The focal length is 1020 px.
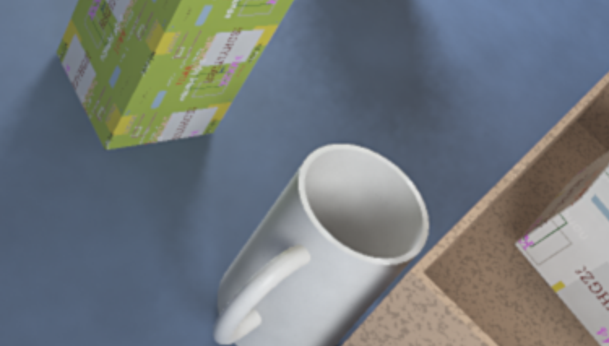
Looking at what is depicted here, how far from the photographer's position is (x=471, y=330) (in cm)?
44.3

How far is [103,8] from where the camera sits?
55.5 cm

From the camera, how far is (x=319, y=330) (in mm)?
512

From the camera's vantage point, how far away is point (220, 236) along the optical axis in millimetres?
575

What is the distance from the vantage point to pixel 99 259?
20.99 inches

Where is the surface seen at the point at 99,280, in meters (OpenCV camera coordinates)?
(-0.100, 0.052, 0.526)

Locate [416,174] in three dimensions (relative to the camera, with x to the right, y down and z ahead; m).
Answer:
(0.074, 0.001, 0.677)

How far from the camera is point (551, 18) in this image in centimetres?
88.4

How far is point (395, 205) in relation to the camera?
1.716 ft

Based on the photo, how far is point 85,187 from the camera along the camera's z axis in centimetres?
55.6
